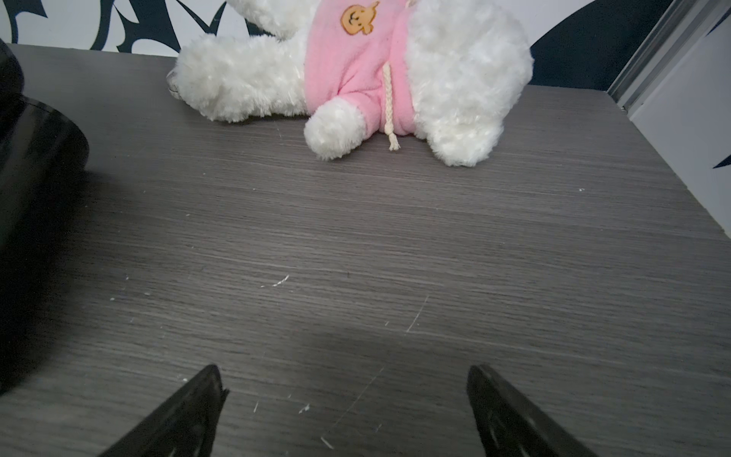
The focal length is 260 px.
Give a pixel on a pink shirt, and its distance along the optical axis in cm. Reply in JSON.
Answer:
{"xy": [355, 78], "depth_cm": 21.8}

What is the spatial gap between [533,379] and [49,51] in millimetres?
779

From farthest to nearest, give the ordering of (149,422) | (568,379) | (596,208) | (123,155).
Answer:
(123,155) > (596,208) > (568,379) > (149,422)

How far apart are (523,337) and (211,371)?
0.164m

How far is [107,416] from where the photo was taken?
0.430 ft

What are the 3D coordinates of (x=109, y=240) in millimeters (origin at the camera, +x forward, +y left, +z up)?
(195, 186, -7)

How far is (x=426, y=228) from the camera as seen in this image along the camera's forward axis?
200mm

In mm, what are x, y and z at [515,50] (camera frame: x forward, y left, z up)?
(179, -114, 118)

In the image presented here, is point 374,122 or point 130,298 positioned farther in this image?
point 374,122

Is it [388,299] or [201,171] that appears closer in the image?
[388,299]

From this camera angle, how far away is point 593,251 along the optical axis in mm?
189

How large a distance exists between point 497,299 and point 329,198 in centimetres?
14.2

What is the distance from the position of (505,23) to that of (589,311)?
0.190 meters

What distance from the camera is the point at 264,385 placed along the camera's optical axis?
0.454 feet

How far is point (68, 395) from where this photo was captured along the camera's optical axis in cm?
13.7

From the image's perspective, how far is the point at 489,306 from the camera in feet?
0.538

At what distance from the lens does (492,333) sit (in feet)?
0.506

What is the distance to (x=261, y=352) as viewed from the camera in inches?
5.84
